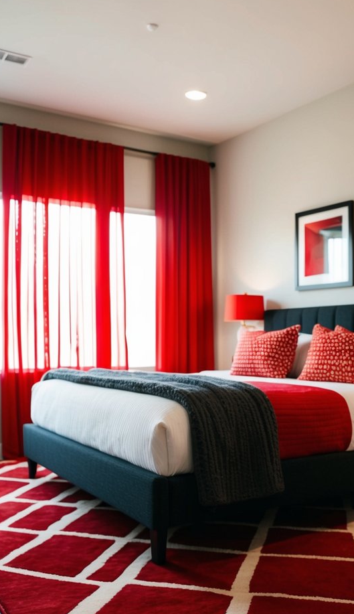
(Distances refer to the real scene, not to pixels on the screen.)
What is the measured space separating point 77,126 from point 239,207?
158 centimetres

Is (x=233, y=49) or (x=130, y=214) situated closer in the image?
(x=233, y=49)

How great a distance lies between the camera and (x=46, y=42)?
3982mm

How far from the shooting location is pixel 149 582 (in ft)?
7.53

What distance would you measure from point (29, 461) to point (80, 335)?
1.34 metres

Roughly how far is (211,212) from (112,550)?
401cm

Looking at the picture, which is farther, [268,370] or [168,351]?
[168,351]

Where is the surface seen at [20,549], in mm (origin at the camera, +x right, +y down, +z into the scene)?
(-707, 1092, 2702)

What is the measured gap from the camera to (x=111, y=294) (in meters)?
5.36

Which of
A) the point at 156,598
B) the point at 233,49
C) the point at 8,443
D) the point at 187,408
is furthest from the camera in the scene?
the point at 8,443

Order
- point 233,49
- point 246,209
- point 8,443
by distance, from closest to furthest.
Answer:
point 233,49 → point 8,443 → point 246,209

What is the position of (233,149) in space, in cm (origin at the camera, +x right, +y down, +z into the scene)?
(53, -145, 582)

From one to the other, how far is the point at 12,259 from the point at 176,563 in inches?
122

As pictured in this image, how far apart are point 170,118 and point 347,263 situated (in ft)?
6.52

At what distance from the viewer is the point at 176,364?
5676 mm

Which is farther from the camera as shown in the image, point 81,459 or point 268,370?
point 268,370

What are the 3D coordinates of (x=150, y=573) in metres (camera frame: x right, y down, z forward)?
(-0.11, 1.07, 2.38)

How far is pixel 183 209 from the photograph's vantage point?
582 cm

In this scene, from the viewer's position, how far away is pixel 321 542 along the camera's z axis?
2.72 m

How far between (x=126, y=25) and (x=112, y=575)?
304 cm

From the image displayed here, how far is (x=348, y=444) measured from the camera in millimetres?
3076

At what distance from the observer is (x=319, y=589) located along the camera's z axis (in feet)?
7.20

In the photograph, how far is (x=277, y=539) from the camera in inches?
109
